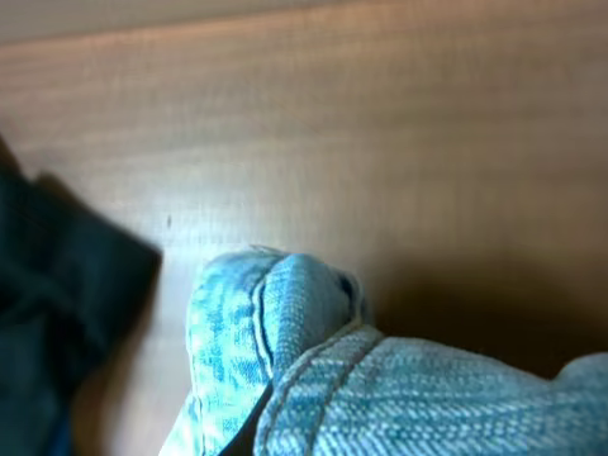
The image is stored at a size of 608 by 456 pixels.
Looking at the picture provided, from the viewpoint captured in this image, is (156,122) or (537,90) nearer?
(537,90)

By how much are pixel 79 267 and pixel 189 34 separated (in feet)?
0.641

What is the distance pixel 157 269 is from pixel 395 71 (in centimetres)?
22.5

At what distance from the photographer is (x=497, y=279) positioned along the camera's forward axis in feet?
0.829

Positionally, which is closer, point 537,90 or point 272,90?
point 537,90

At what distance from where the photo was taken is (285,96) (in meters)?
0.302

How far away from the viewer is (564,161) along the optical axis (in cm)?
24.9

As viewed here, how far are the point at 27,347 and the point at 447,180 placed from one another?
0.935ft

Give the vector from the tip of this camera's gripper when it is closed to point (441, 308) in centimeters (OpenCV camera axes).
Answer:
(8.4, 1.8, 16.4)

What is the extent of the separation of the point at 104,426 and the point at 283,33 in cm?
32.2

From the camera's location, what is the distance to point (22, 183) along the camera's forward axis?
1.060 feet

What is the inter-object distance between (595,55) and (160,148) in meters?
0.310

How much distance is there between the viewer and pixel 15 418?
0.870 feet

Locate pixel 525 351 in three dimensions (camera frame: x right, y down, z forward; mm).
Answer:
(136, 76, 244)

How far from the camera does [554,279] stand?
0.244 metres

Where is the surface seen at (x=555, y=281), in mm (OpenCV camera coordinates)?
(155, 33, 244)

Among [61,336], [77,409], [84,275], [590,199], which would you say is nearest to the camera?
[590,199]

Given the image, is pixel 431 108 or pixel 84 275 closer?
pixel 431 108

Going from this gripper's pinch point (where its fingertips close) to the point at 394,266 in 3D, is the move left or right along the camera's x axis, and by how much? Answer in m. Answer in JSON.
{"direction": "right", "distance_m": 0.056}

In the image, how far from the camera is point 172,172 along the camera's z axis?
31.9 centimetres

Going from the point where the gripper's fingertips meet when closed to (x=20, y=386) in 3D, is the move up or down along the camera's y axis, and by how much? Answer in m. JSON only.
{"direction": "down", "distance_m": 0.064}

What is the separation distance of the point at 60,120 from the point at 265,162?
0.187m

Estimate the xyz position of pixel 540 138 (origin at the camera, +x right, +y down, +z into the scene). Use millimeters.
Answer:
(151, -57, 254)

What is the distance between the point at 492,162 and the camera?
0.855 feet

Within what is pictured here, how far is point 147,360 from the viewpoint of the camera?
30.9cm

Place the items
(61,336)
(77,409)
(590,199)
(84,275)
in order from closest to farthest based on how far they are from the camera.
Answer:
(590,199) < (61,336) < (84,275) < (77,409)

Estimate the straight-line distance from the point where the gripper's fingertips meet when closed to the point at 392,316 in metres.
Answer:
0.182
